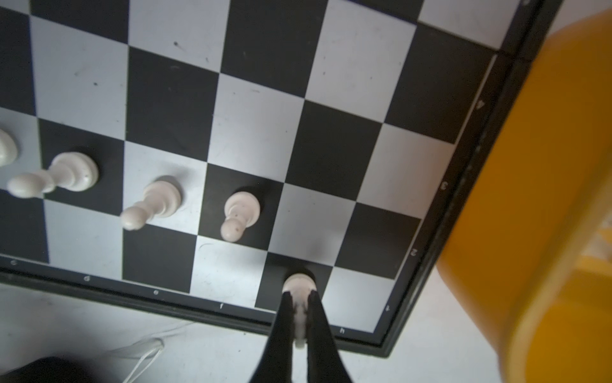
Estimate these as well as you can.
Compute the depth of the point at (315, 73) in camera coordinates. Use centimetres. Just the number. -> 9
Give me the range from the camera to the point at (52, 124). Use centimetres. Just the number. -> 9
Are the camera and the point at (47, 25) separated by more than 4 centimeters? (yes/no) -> Yes
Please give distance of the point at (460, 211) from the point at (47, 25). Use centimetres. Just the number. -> 19
